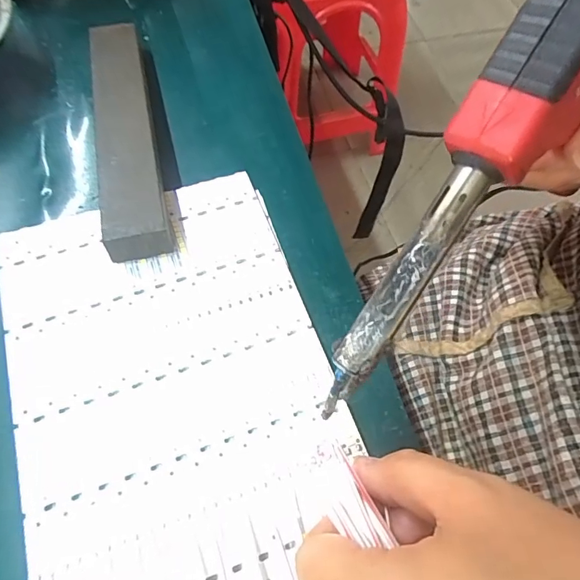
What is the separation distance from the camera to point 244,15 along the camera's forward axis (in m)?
0.366

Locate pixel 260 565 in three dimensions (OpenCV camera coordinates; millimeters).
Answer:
(-12, 110, 179)

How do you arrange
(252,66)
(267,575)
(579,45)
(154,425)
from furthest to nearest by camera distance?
(252,66) → (154,425) → (267,575) → (579,45)

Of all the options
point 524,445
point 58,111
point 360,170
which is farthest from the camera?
point 360,170

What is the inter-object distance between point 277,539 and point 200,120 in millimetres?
250

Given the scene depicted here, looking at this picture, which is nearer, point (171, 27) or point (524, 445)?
point (524, 445)

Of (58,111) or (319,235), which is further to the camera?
(58,111)

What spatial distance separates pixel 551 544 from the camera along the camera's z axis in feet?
0.385

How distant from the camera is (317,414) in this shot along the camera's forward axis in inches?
8.14

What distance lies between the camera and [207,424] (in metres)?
0.203

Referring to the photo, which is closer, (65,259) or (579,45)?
(579,45)

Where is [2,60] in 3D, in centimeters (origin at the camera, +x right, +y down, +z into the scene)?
(-20.2, -16.1, 31.6)

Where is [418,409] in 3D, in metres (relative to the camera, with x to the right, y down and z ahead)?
(0.078, 0.072, 0.272)

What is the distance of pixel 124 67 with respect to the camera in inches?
11.58

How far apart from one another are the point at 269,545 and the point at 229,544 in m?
0.016

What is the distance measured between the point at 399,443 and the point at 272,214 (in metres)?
0.143

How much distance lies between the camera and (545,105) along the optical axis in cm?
13.7

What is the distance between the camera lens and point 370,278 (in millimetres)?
392

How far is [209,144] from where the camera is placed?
0.958 feet

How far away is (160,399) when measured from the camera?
0.208 m

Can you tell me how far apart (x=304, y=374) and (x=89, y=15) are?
0.322 m

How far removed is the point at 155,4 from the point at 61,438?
331mm
